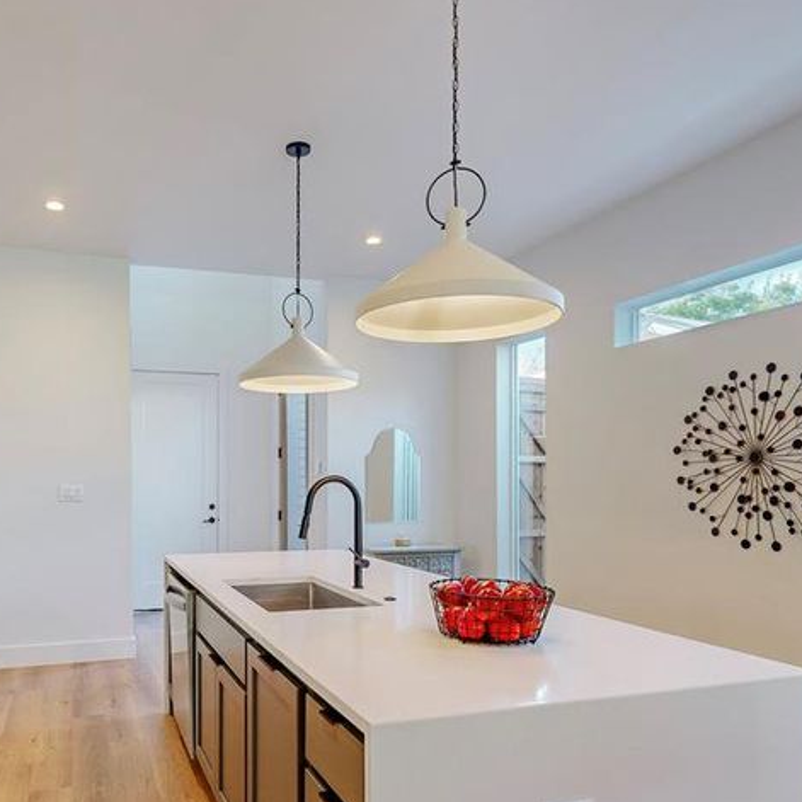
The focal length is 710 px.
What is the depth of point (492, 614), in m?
1.78
